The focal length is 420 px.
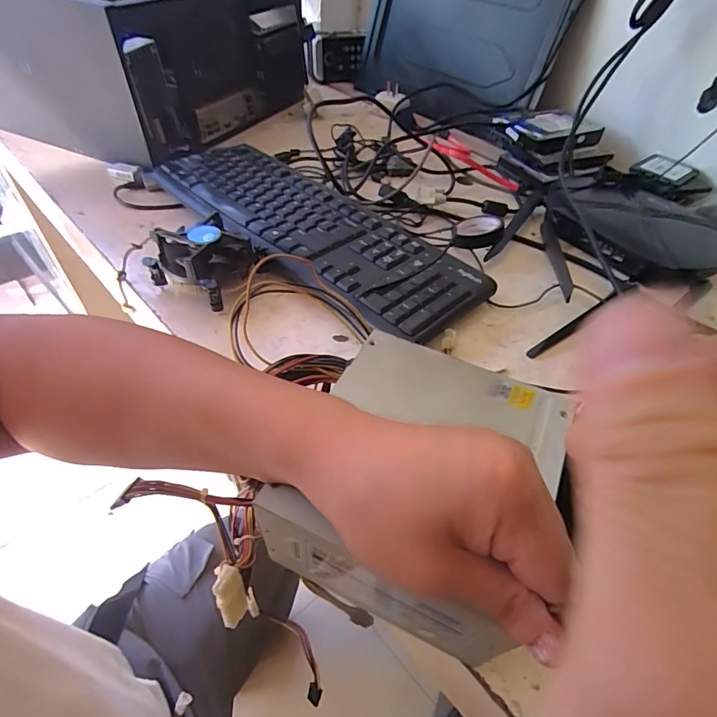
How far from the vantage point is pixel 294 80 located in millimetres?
747

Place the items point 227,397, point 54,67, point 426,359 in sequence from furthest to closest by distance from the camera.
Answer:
point 54,67 > point 426,359 > point 227,397

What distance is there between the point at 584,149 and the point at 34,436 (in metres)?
0.736

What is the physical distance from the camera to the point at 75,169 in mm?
583

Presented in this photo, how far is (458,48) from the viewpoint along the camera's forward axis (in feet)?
2.405

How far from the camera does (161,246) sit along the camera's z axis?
41.9 cm

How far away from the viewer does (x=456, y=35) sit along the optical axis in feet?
2.336

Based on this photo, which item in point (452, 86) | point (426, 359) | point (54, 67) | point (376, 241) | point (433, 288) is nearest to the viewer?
point (426, 359)

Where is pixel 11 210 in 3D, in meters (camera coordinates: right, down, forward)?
(-1.075, -0.446, 1.395)

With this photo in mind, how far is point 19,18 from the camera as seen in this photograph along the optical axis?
504 mm

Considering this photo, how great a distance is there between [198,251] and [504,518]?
0.358 m

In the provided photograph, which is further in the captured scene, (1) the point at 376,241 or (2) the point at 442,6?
(2) the point at 442,6

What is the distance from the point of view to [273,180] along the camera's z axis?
54.3cm

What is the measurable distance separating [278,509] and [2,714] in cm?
17.4

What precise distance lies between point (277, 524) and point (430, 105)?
77.7 centimetres

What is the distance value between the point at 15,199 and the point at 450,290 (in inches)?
61.47

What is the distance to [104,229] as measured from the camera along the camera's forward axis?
50.9cm

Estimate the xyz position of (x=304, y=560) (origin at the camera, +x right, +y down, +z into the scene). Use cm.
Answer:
(-3.0, 11.5, 22.8)

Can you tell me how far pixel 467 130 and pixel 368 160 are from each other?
0.735ft

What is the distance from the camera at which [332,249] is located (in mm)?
462

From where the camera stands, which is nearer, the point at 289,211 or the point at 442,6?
the point at 289,211

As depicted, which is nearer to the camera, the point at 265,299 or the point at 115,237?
the point at 265,299

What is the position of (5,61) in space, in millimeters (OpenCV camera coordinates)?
(-414, -344, 547)
